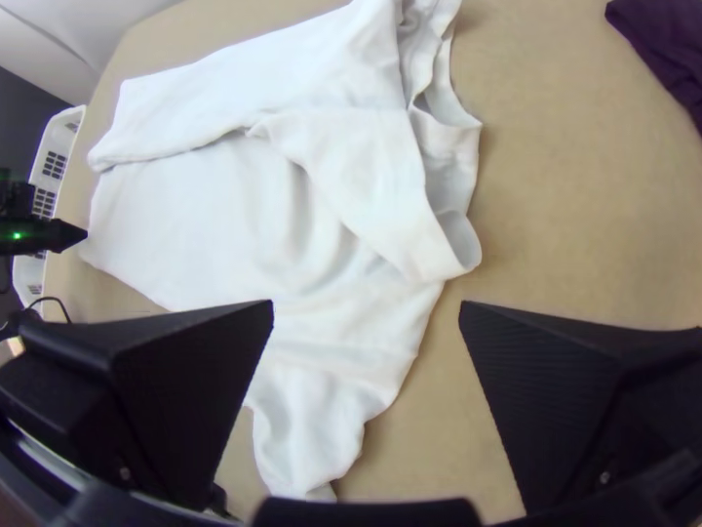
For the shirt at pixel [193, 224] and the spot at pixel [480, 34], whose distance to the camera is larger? the shirt at pixel [193, 224]
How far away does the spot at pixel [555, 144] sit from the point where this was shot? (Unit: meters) 0.226 m
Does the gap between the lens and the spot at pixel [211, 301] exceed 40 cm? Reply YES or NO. NO
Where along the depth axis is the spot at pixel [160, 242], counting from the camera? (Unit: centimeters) 36.2 cm
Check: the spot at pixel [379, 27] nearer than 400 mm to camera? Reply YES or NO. YES
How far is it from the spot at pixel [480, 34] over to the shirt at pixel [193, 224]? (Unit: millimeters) 364 mm
